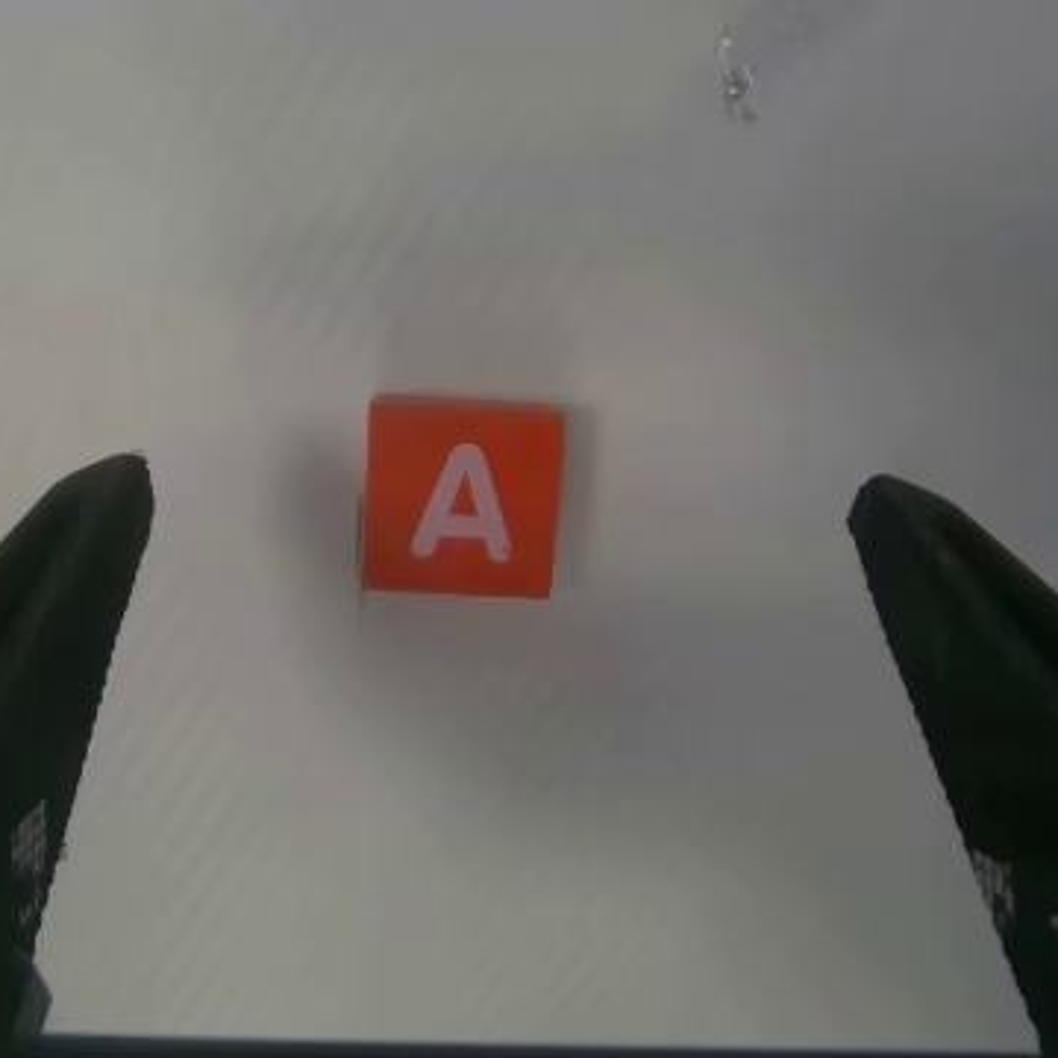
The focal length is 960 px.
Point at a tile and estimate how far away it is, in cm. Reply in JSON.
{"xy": [468, 498], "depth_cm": 14.4}
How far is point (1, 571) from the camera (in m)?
0.10
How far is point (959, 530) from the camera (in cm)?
10.6
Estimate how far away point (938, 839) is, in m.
0.17
